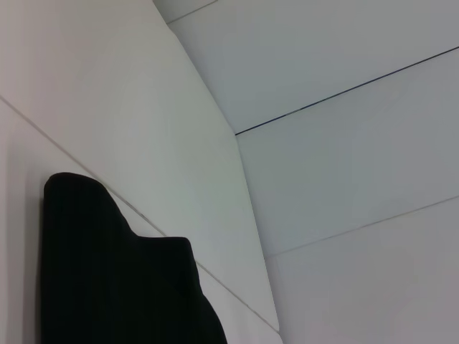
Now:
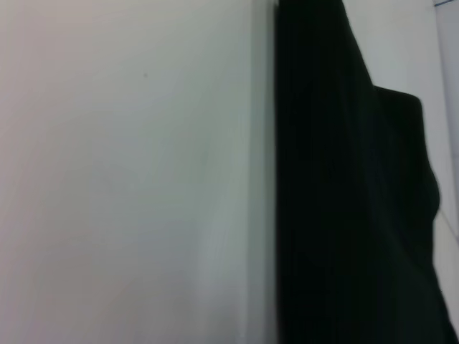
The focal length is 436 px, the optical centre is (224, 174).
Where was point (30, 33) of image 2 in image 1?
out of view
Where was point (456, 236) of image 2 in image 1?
[275, 333]
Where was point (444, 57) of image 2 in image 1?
[245, 178]
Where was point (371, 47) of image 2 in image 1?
[164, 207]
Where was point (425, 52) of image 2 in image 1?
[224, 183]
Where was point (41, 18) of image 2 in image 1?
out of view
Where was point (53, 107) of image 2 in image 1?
out of view
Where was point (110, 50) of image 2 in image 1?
out of view
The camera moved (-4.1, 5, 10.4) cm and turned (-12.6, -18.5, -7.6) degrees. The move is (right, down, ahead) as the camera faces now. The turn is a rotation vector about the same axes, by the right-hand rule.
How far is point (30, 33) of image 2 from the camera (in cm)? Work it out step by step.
In image 1: out of view, so can't triangulate
Estimated depth ~ 12.2 cm
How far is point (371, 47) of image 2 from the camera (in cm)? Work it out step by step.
In image 1: (164, 207)
Lens distortion: small
With the camera's turn undone = (164, 207) rotated by (12.6, 18.5, 7.6) degrees = (309, 111)
Shift in y = 111 - 47 = 64 px
Pixels from centre = 111 - 174 = -63 px
Depth = (focal length * move down - pixels from centre * move ahead) / shift = (436 * 5 - (-63) * 10.4) / 64 = (2180 - (-655.2)) / 64 = 2835.2 / 64 = 44.3 cm
